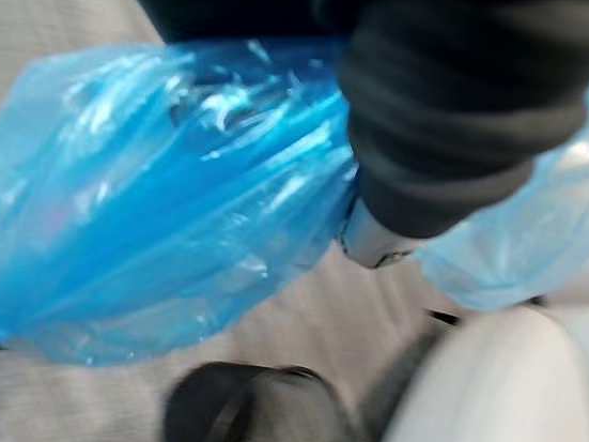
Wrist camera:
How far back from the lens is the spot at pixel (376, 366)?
88.5 cm
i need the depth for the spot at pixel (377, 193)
6.9 cm
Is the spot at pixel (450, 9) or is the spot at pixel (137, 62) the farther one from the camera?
The spot at pixel (137, 62)
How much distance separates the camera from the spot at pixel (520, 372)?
62.3 cm
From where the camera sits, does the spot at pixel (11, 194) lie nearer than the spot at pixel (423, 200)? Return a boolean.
False
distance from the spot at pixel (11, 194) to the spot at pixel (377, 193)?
12.6 cm
